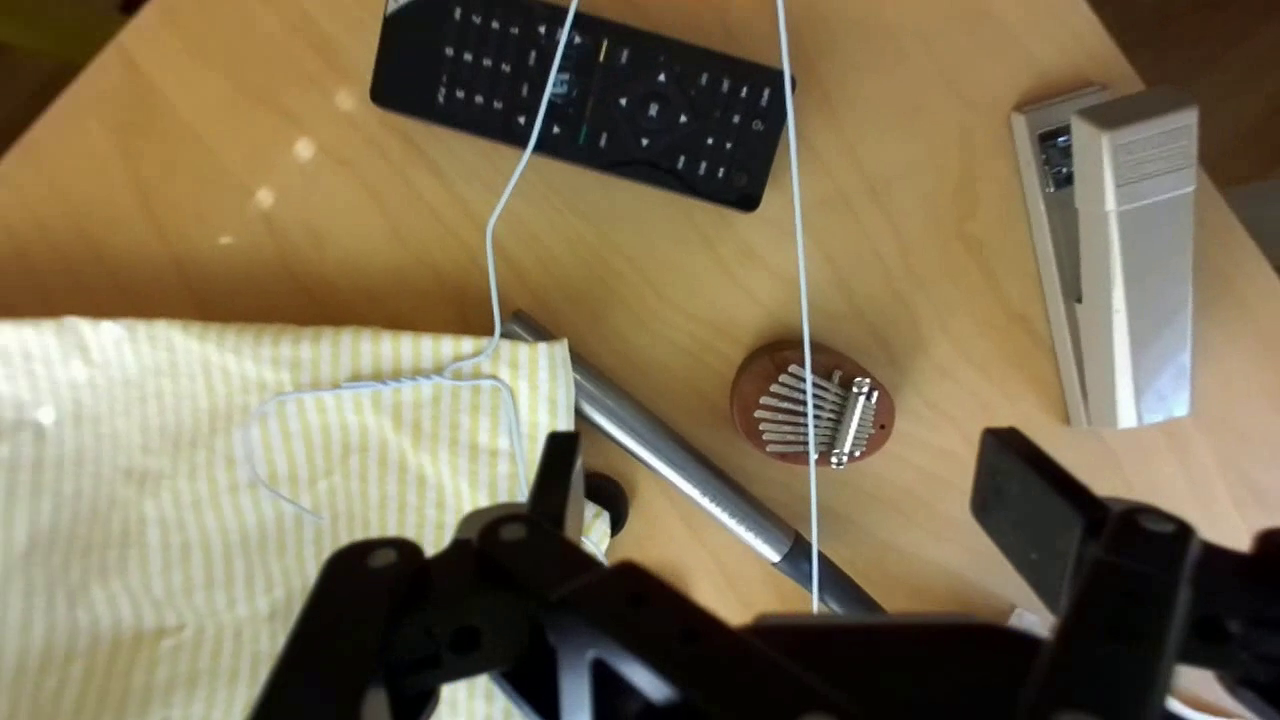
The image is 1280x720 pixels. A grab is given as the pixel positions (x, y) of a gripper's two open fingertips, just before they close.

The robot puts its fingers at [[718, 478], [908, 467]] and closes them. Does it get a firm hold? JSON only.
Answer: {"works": false, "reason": "slips"}

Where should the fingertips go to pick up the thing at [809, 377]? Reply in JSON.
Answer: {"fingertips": [[804, 316], [813, 480]]}

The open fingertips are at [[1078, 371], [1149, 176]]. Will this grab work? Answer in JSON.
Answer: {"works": false, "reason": "too_narrow"}

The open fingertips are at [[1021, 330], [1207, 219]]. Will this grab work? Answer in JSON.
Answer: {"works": true}

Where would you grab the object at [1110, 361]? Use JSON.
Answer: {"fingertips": [[1015, 281], [1210, 240]]}

